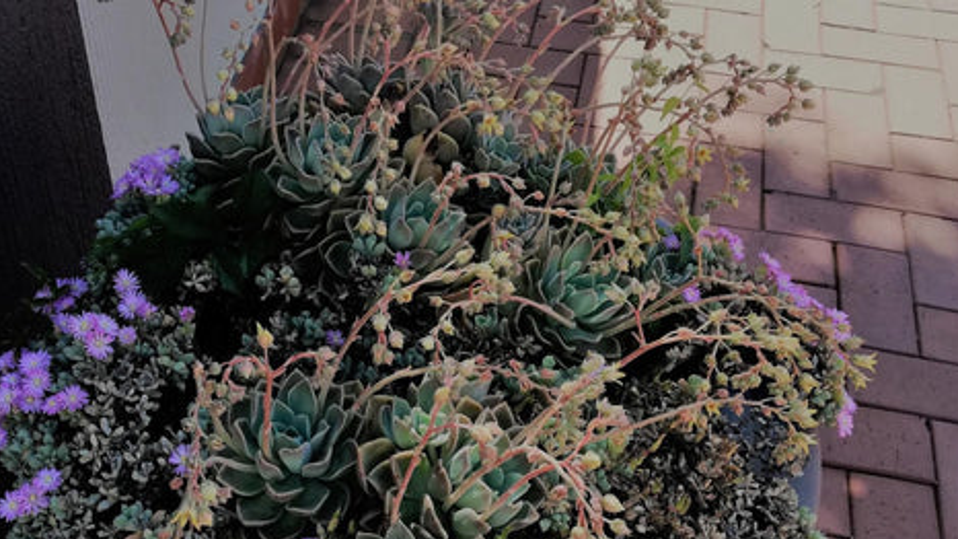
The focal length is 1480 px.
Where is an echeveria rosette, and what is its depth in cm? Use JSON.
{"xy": [449, 468], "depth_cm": 112.1}
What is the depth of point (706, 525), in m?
1.205
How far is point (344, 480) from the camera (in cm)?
117.7
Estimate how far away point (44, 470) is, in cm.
114.5
